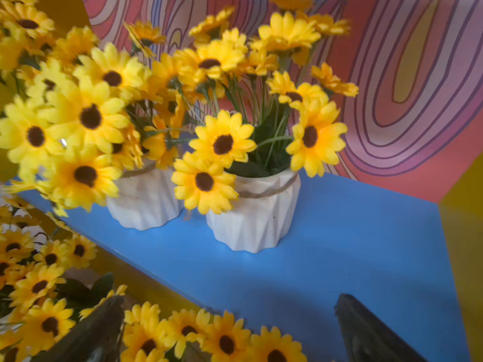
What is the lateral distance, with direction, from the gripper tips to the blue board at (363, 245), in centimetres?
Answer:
12.7 cm to the right
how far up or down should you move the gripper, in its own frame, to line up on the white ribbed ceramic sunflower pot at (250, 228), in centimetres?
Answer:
3.2 cm down
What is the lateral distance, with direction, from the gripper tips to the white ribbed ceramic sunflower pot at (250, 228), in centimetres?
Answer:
1.4 cm to the right
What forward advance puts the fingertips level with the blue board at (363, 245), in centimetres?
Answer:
approx. 10.7 cm
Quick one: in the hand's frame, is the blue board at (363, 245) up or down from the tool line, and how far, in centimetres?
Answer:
6.2 cm down
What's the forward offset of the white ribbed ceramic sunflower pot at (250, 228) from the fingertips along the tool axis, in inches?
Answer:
approx. 3.6 in
